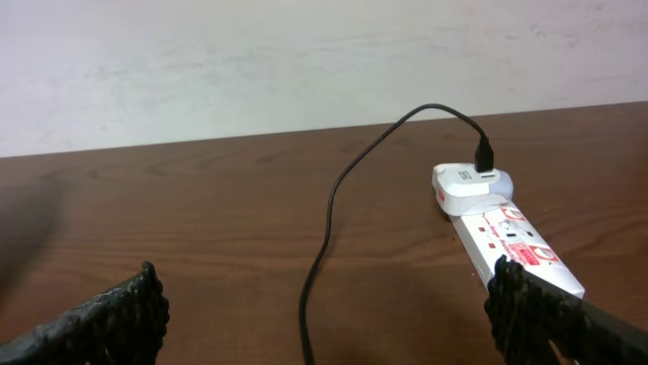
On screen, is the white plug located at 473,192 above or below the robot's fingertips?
above
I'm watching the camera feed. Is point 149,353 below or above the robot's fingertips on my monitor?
below
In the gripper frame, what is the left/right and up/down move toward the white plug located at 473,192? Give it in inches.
right 5.7 in and down 2.8 in
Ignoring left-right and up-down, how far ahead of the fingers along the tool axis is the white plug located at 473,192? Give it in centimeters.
about 21.4 cm
